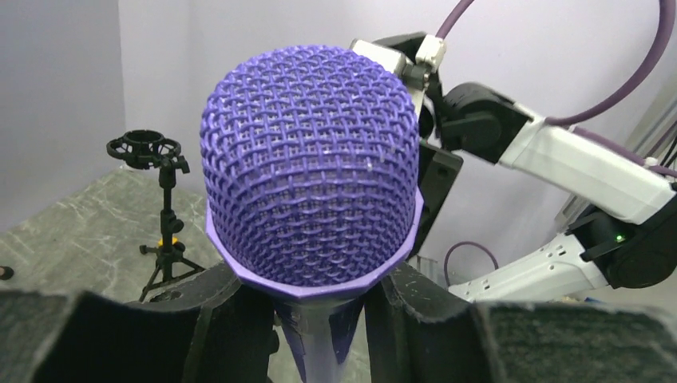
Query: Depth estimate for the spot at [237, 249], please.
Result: I'd say 7.7 centimetres.
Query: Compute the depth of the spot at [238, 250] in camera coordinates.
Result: About 7.7 centimetres.
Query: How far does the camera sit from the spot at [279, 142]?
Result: Estimated at 6.8 centimetres.
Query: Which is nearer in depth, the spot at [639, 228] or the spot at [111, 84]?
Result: The spot at [639, 228] is closest.
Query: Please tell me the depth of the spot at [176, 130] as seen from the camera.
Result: That's 78.6 centimetres.
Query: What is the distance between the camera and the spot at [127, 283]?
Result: I'd estimate 57.2 centimetres.
